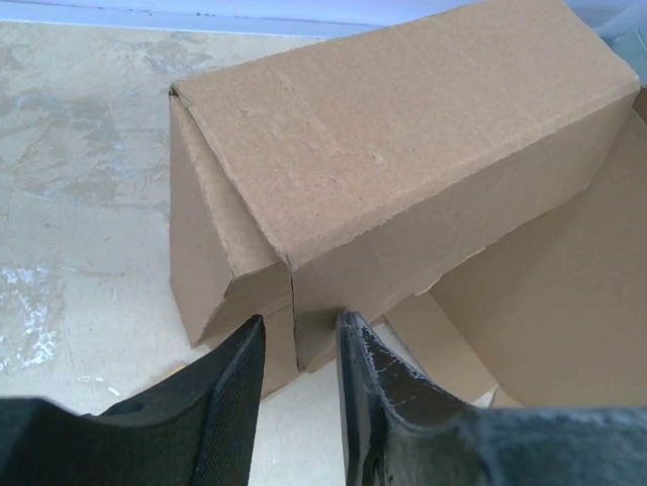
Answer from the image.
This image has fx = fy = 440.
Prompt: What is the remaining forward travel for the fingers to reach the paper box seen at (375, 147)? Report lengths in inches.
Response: 1.3 in

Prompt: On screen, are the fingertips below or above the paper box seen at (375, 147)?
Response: Below

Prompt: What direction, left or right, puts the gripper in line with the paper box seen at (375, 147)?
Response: Right

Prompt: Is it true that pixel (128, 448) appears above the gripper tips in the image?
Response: No

